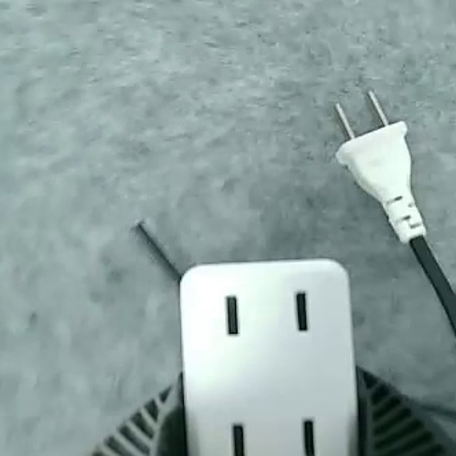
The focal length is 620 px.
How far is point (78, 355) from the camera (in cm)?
20.2
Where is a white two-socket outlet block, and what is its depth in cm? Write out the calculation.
Position in the image: (271, 401)
Opposite edges: (187, 426), (355, 417)
Apparent size = √((355 − 187)² + (426 − 417)²) = 168 px
Physical size ≈ 3.2 cm
Depth = focal length × physical size ÷ apparent size = 620 × 3.2 ÷ 168 = 11.8 cm
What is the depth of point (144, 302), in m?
0.21
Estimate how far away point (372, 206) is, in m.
0.22
